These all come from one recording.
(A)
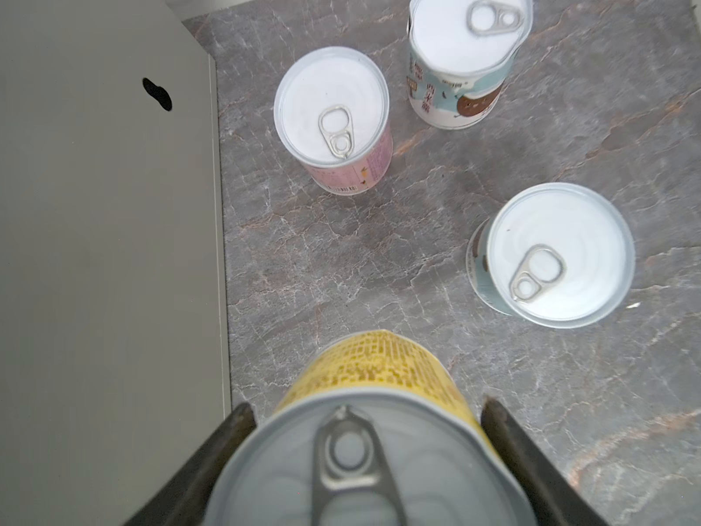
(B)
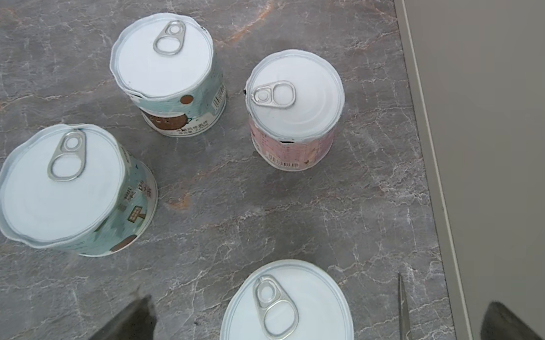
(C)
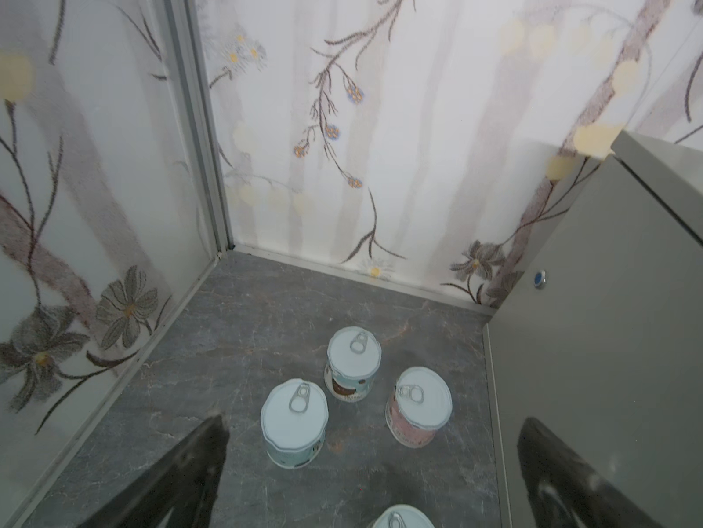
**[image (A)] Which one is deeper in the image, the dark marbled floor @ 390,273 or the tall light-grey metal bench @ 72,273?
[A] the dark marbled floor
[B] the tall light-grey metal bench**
[A] the dark marbled floor

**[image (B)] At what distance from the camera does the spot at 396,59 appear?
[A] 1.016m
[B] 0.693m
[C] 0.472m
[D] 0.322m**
[D] 0.322m

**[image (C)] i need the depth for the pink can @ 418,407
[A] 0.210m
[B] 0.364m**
[B] 0.364m

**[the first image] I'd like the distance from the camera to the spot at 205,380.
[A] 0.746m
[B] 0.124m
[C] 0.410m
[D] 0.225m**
[D] 0.225m

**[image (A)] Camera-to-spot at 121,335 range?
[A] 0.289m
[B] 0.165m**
[B] 0.165m

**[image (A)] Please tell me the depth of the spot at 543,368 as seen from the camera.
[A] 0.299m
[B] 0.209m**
[B] 0.209m

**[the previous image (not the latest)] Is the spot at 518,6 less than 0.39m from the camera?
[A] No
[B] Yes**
[B] Yes

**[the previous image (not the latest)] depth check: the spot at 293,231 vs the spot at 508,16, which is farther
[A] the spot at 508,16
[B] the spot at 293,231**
[B] the spot at 293,231

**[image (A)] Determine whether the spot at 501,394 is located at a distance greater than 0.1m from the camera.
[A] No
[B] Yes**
[B] Yes

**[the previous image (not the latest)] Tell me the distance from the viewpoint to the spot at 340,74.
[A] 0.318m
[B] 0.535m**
[A] 0.318m

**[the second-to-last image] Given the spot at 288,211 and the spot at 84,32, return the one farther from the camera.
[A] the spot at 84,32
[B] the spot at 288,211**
[A] the spot at 84,32

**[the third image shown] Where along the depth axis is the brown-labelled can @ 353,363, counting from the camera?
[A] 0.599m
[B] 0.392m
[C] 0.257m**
[B] 0.392m

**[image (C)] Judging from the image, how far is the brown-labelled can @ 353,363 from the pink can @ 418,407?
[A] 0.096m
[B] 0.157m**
[A] 0.096m

